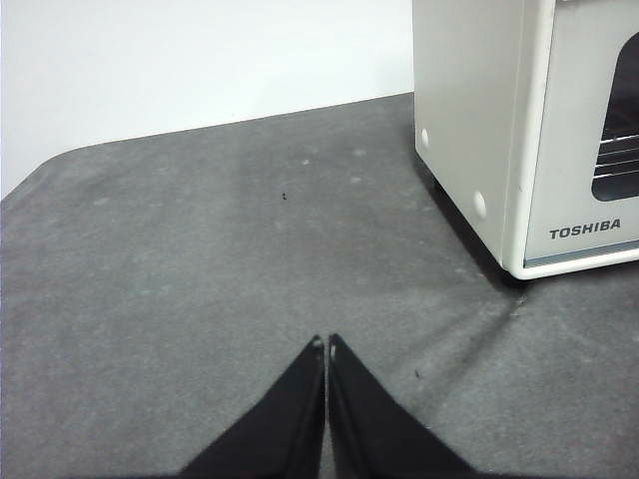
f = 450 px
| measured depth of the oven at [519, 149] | 23 cm |
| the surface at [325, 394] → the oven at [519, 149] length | 18 cm |
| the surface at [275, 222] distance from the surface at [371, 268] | 12 cm |
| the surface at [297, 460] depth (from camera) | 8 cm |
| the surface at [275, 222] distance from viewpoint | 42 cm |
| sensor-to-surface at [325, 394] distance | 12 cm |
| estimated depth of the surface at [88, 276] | 39 cm |
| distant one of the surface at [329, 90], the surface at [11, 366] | The surface at [329, 90] |
